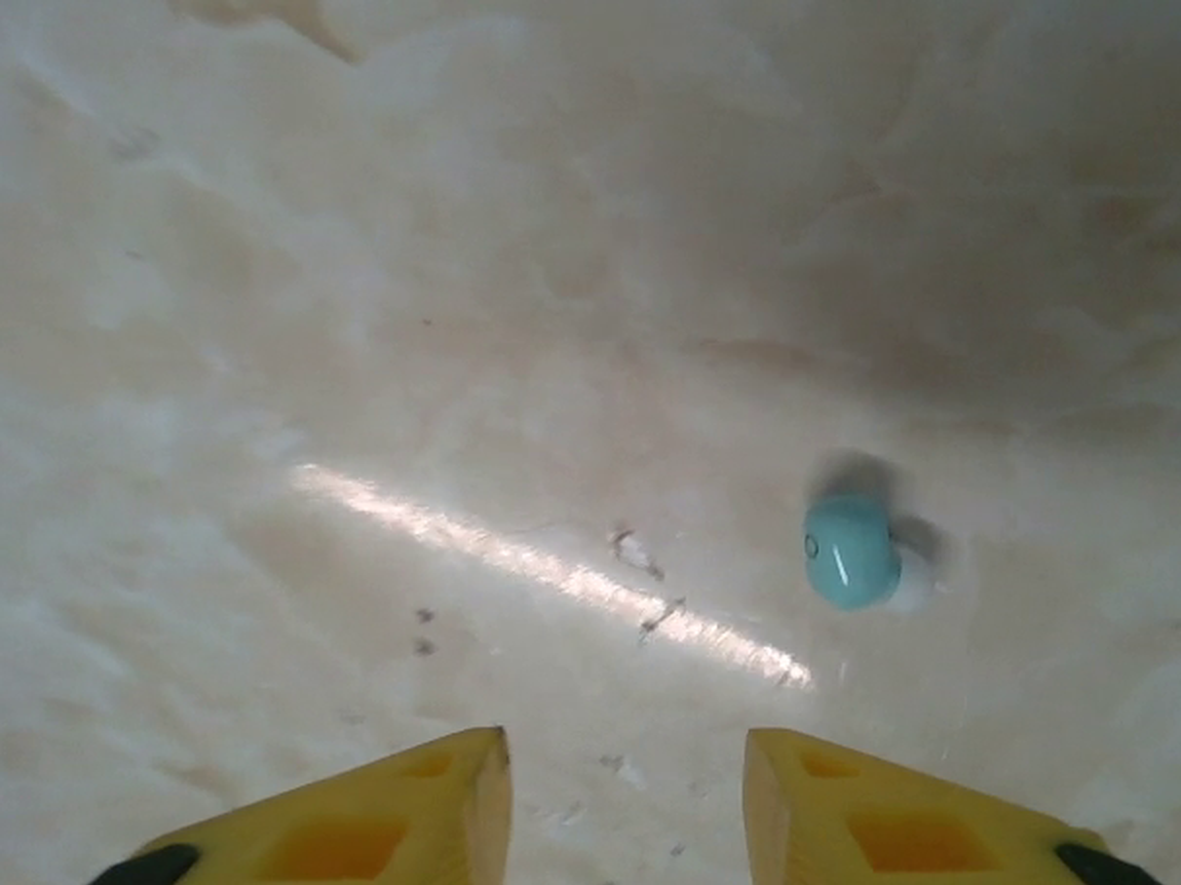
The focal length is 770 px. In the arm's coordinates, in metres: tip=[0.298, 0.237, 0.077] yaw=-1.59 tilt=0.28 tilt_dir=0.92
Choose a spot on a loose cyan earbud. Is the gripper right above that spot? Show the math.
Loose cyan earbud: at (852, 552)
Going straight down, the gripper lands at: (697, 562)
Offset right in the picture ≈ 0.029 m
Offset up in the picture ≈ 0.010 m
Picture right, in the arm's axes = (cos(yaw), sin(yaw)) = (cos(-1.59), sin(-1.59)) = (-0.019, -1.000)
Picture up, in the arm's axes = (-sin(yaw), cos(yaw)) = (1.000, -0.019)
Move = offset right × picture right + offset up × picture up = 0.029 × (-0.019, -1.000) + 0.010 × (1.000, -0.019) = (0.009, -0.029) m
Target = tip + move = (0.298, 0.237) + (0.009, -0.029) = (0.307, 0.208) m
Distance to move = √(0.009² + (-0.029)²) = 0.030 m
Lined up (within 0.02 m)? 0.030 ≥ 0.02, so no
